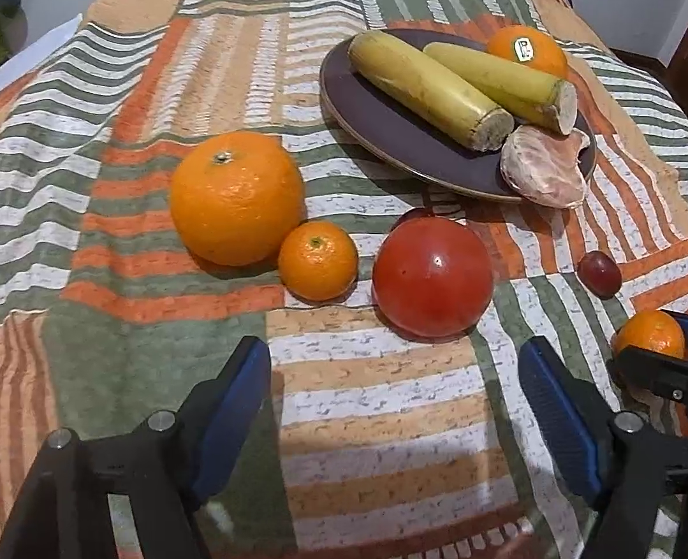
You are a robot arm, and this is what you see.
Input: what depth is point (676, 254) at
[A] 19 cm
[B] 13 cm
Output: [A]
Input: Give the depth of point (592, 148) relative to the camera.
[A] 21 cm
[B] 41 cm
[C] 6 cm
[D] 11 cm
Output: [A]
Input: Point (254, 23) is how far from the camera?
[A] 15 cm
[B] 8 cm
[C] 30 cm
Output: [C]
